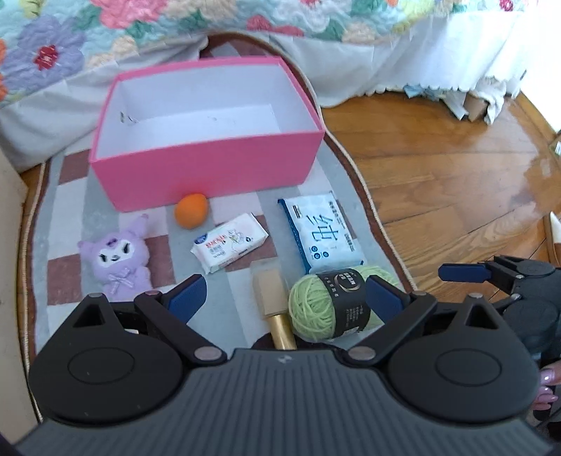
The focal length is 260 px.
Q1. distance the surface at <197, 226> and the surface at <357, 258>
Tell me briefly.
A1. About 213 millimeters.

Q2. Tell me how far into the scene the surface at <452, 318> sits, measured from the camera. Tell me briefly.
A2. Roughly 77 millimeters.

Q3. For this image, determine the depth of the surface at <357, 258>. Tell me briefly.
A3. Its depth is about 335 millimeters.

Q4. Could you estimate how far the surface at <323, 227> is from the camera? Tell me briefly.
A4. Depth: 352 millimeters.

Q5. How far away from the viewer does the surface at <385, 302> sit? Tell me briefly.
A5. Around 113 millimeters.

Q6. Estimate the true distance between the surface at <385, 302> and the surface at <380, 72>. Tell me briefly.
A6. 601 millimeters

